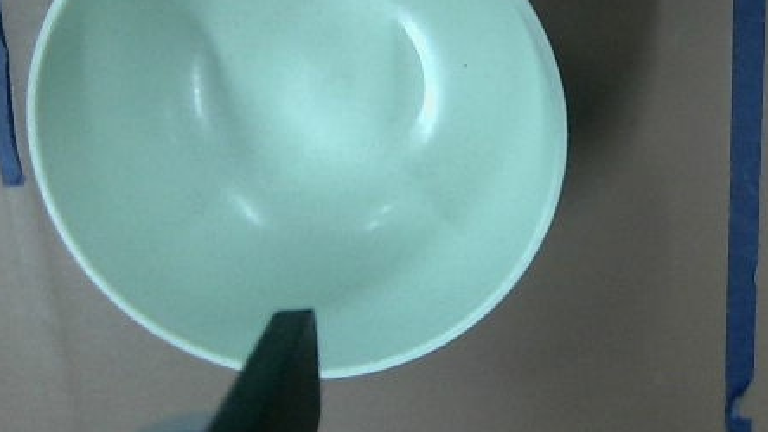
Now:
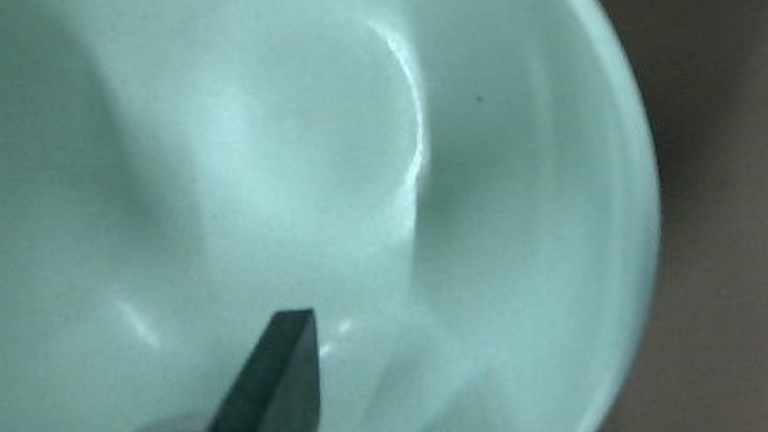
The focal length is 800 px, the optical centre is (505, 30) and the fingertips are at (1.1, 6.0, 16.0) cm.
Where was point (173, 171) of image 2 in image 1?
[263, 116]
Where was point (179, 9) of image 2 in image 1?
[268, 8]
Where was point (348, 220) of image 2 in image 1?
[378, 149]
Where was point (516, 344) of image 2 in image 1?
[486, 224]
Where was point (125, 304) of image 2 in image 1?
[234, 203]
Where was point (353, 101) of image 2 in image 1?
[381, 68]
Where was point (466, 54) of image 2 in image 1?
[456, 36]
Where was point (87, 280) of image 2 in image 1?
[210, 186]
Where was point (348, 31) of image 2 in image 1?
[378, 22]
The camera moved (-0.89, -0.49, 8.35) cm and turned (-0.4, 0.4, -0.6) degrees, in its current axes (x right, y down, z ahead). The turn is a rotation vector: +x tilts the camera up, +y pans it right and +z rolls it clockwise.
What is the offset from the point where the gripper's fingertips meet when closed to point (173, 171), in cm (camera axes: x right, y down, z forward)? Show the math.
In image 1: (263, 116)
Lens distortion: small
Corrected for the turn = (263, 116) rotated by (0.4, -0.4, 0.6) degrees = (256, 108)
Parallax in x = 256 − 173 = 83 px
Pixels from centre = 256 − 505 = -249 px
Depth = (focal length × move right − pixels from centre × move ahead) / parallax = (800 × (-0.89) − (-249) × 8.35) / 83 = (-712 − (-2079.15)) / 83 = 1367.15 / 83 = 16.5 cm
Right of the camera = (x − centre x) × depth / focal length = (173 − 505) × 16.5 / 800 = -6.8 cm
Down from the camera = (y − centre y) × depth / focal length = (171 − 30) × 16.5 / 800 = 2.9 cm
From the fingertips = (right, down, depth) − fingertips = (-6.8, 2.9, 16.5) − (1.1, 6.0, 16.0) = (-7.9, -3.1, 0.5) cm
Between the fingers? no
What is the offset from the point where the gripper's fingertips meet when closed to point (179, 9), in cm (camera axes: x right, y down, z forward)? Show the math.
In image 1: (268, 8)
Lens distortion: small
Corrected for the turn = (268, 8) rotated by (0.4, -0.4, 0.6) degrees = (262, 0)
Parallax in x = 262 − 179 = 83 px
Pixels from centre = 262 − 505 = -243 px
Depth = (focal length × move right − pixels from centre × move ahead) / parallax = (800 × (-0.89) − (-243) × 8.35) / 83 = (-712 − (-2029.05)) / 83 = 1317.05 / 83 = 15.9 cm
Right of the camera = (x − centre x) × depth / focal length = (179 − 505) × 15.9 / 800 = -6.5 cm
Down from the camera = (y − centre y) × depth / focal length = (9 − 30) × 15.9 / 800 = -0.4 cm
From the fingertips = (right, down, depth) − fingertips = (-6.5, -0.4, 15.9) − (1.1, 6.0, 16.0) = (-7.6, -6.4, -0.1) cm
Between the fingers? no
